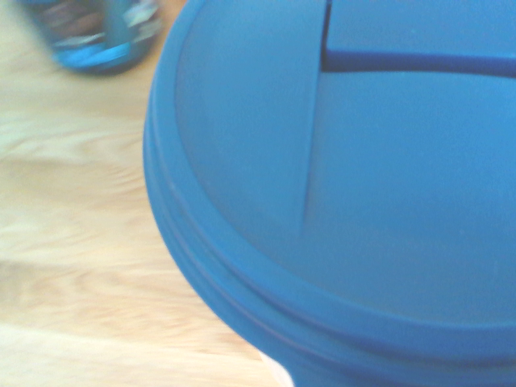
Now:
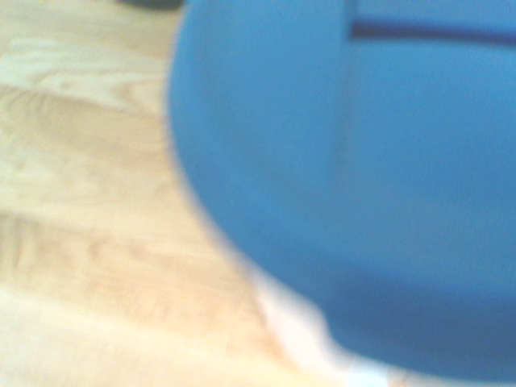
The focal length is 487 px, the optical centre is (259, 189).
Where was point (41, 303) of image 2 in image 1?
[42, 330]
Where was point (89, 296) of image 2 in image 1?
[81, 317]
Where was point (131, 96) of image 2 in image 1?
[92, 149]
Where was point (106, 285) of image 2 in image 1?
[94, 306]
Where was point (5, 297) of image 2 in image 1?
[11, 330]
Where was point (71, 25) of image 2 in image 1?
[33, 98]
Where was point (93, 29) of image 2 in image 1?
[53, 98]
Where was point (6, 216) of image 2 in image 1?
[2, 265]
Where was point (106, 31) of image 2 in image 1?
[63, 98]
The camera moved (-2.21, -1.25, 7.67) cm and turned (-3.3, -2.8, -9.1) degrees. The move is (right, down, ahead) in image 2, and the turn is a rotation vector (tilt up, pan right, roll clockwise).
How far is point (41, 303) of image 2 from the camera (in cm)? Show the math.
Match in image 1: (42, 330)
Lens distortion: small
Without the rotation = (42, 330) rotated by (3.3, 2.8, 9.1) degrees = (56, 265)
Disparity in y = 265 - 303 = -38 px
Pixels from centre = 265 - 189 = 76 px
Depth = (focal length * move down - pixels from centre * move ahead) / disparity = (487 * (-1.25) - 76 * 7.67) / (-38) = (-608.75 - 582.92) / (-38) = -1191.67 / (-38) = 31.4 cm
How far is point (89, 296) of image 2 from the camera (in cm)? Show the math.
Match in image 1: (81, 317)
Lens distortion: small
Without the rotation = (81, 317) rotated by (3.3, 2.8, 9.1) degrees = (94, 259)
Disparity in y = 259 - 296 = -37 px
Pixels from centre = 259 - 189 = 70 px
Depth = (focal length * move down - pixels from centre * move ahead) / disparity = (487 * (-1.25) - 70 * 7.67) / (-37) = (-608.75 - 536.9) / (-37) = -1145.65 / (-37) = 31.0 cm
